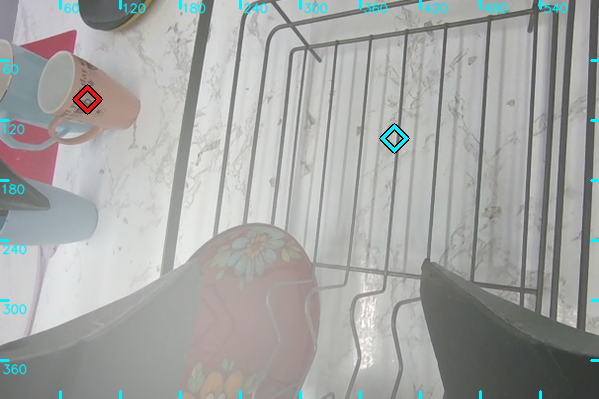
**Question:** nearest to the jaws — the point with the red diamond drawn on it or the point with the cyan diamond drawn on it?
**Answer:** The point with the cyan diamond drawn on it.

